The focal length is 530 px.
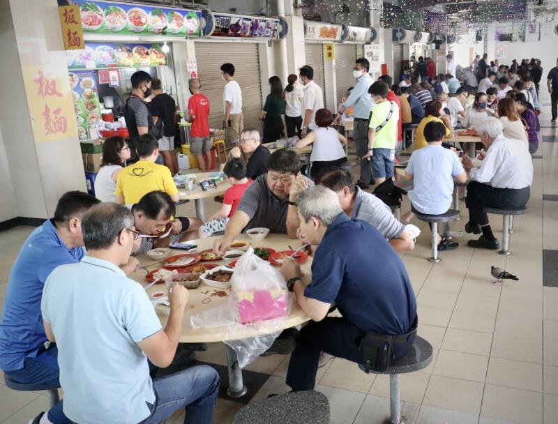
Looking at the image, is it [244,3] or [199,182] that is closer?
[199,182]

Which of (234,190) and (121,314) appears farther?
(234,190)

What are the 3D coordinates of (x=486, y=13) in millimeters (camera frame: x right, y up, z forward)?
(8105, 7751, 20828)

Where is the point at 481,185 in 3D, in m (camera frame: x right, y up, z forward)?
(1.93, 0.25, 5.08)

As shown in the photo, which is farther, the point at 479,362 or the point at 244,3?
the point at 244,3

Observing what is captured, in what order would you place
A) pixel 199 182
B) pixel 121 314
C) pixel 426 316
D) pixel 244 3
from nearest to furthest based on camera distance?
1. pixel 121 314
2. pixel 426 316
3. pixel 199 182
4. pixel 244 3

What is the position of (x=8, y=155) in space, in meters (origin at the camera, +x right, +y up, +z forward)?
(-3.46, 0.72, 6.84)

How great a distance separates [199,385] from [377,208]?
146 centimetres

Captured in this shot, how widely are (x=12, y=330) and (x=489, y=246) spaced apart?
4.26 meters

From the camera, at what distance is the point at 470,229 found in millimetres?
5379

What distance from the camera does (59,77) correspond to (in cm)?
675

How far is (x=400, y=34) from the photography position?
1822cm

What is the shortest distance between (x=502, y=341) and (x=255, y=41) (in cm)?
950

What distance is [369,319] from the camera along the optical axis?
8.01 feet

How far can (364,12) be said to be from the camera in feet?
56.7

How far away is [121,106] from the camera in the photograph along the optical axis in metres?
8.98

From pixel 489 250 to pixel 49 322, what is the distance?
4.23 meters

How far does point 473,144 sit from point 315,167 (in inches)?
100

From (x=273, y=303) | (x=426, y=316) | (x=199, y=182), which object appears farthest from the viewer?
(x=199, y=182)

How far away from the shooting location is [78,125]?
322 inches

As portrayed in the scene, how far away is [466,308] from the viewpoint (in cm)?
398

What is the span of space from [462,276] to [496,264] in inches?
17.7

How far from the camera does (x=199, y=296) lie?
257 cm
